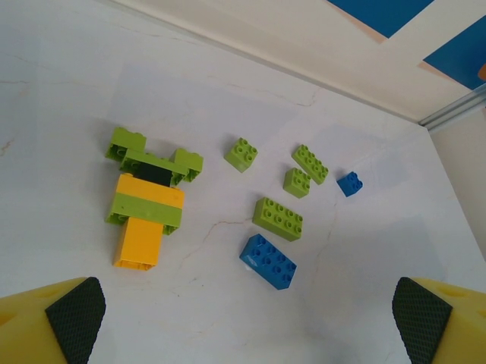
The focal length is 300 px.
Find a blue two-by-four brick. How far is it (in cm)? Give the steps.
Position in the image: (267, 262)
Edges: (246, 243), (290, 280)
Size in pixels = sqrt((290 - 246)^2 + (280 - 243)^2) = 57 px
Physical size: about 6.7 cm
Distance from the camera = focal length * physical size / size in pixels = 300 * 6.7 / 57 = 35.3 cm
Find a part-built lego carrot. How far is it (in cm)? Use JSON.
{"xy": [148, 200], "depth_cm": 27.6}
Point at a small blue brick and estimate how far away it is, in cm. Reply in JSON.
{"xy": [349, 184], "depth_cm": 48.7}
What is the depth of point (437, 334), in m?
0.074
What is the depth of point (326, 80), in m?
0.633
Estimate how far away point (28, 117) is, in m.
0.279
